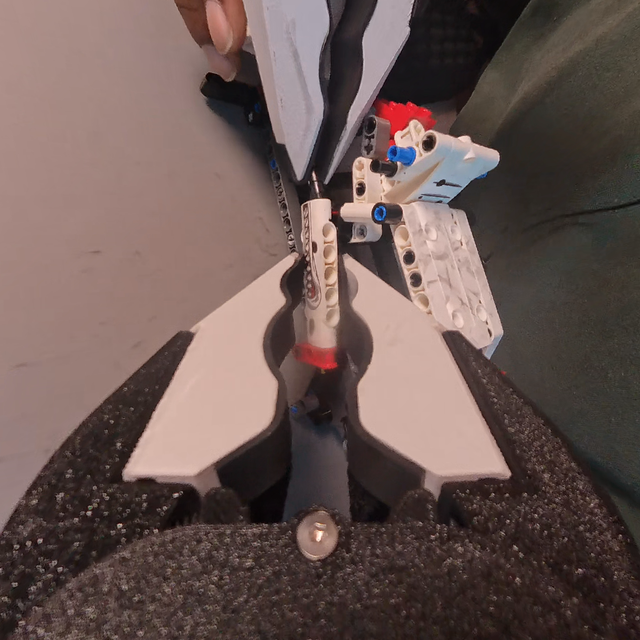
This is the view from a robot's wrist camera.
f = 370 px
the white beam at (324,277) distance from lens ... 13.9 cm
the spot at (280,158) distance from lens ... 18.3 cm
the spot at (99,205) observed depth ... 14.2 cm
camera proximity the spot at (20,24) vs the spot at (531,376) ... the spot at (20,24)
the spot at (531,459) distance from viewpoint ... 6.7 cm
